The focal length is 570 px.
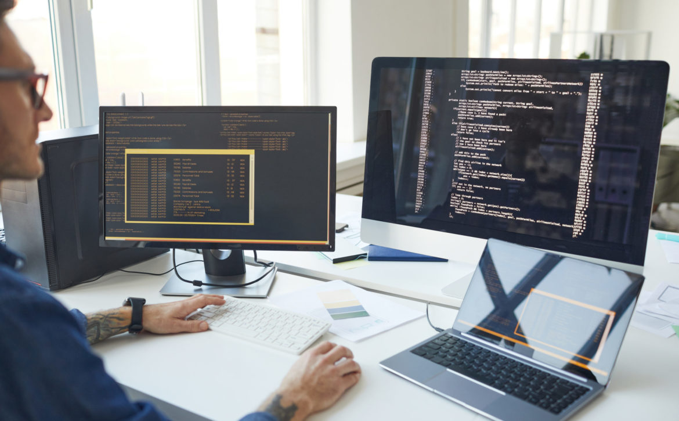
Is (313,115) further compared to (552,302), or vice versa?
(313,115)

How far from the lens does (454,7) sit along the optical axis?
4.15 m

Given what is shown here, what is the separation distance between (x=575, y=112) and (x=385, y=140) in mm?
442

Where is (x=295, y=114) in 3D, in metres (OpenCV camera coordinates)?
(-0.10, -0.22, 1.30)

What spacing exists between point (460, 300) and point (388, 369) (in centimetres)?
35

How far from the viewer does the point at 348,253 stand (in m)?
1.57

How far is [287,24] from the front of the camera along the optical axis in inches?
130

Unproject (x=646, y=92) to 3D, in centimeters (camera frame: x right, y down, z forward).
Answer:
(57, -22, 104)

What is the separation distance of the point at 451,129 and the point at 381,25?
235cm

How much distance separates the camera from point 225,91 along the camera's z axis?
9.58ft

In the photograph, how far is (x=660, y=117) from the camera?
103cm

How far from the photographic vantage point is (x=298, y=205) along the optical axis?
4.31 ft

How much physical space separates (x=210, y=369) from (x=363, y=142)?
2.60m

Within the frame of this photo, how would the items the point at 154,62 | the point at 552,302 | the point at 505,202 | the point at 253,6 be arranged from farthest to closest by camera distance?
the point at 253,6
the point at 154,62
the point at 505,202
the point at 552,302

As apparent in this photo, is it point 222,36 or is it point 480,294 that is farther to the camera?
point 222,36

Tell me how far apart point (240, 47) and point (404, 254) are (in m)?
1.84

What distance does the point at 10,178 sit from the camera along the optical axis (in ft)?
2.40

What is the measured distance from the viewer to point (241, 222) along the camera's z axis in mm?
1323

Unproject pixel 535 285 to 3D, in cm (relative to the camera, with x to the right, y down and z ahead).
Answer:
(36, 14, 104)

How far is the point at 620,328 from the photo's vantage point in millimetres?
929

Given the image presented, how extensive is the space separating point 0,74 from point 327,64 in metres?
2.82

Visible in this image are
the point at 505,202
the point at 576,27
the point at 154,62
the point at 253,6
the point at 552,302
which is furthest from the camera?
the point at 576,27

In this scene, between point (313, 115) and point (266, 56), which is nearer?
point (313, 115)
